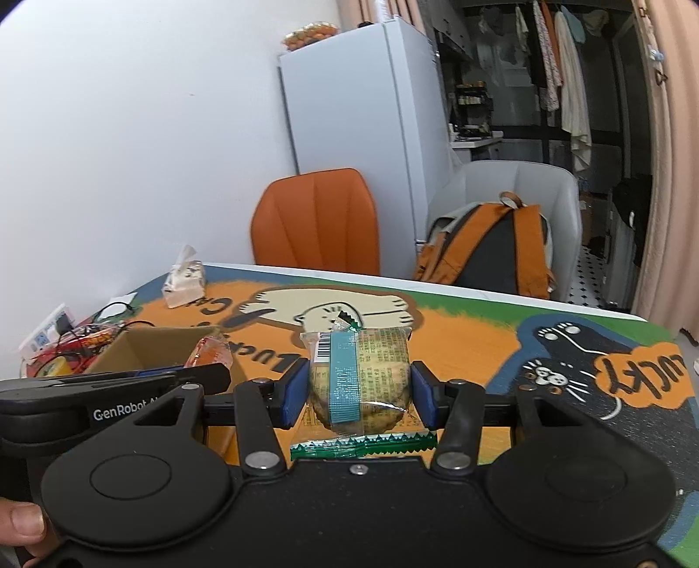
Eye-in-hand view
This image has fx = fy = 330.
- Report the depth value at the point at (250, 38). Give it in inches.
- Estimated at 37.9 in.
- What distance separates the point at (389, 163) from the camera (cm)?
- It's about 109.6 cm away.
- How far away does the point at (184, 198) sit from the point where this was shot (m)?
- Looks like 0.914 m.
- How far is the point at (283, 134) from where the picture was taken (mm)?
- Roughly 1222 mm.
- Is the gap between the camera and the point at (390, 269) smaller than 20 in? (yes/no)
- no
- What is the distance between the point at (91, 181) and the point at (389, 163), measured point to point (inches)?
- Around 38.3 in.
